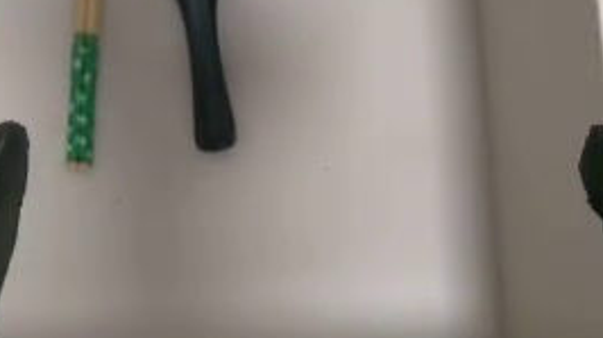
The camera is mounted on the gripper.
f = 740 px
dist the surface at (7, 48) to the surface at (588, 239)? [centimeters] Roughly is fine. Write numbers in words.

Thirty centimetres

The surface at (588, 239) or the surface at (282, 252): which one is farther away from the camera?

The surface at (282, 252)

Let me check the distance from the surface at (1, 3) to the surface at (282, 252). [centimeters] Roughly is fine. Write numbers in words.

Twenty centimetres

